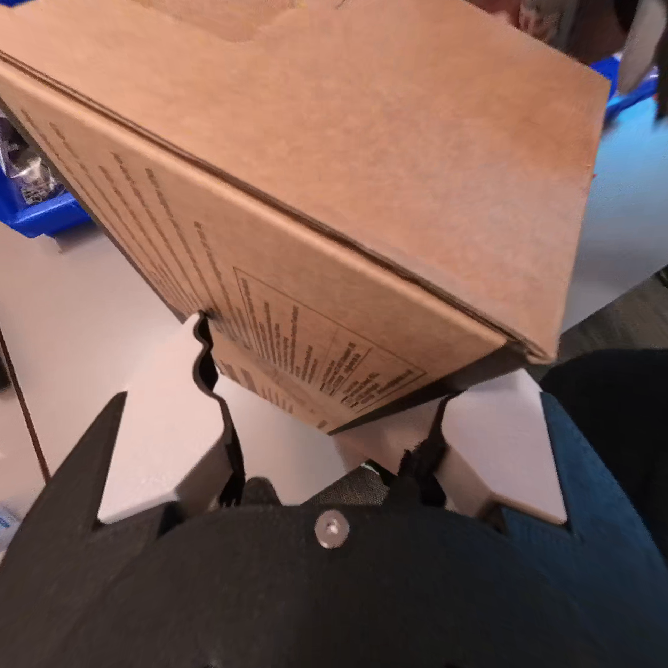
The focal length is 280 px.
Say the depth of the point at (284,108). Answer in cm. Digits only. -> 6.5
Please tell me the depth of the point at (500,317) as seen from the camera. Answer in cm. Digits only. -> 5.4
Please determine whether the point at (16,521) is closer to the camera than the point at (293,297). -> no
